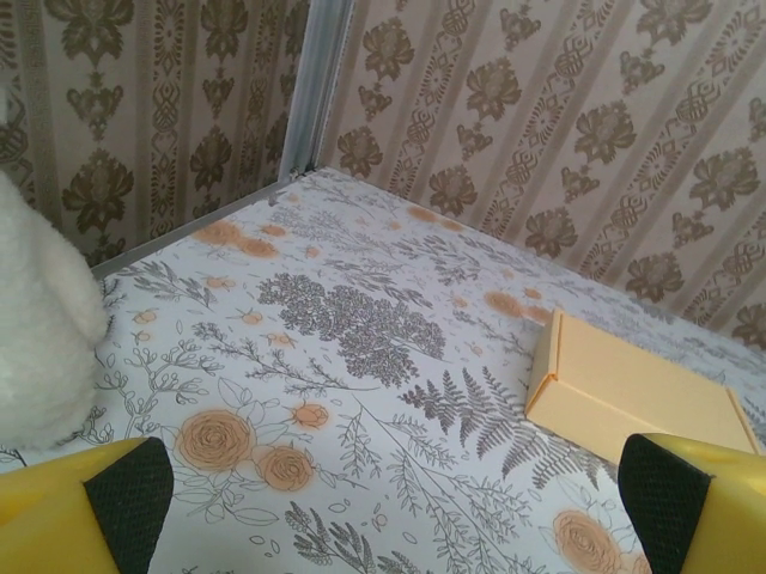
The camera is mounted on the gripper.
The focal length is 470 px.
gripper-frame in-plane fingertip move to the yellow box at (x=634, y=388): 6.9 inches to the right, 5.5 inches down
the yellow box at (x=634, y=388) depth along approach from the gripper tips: 7.9 inches
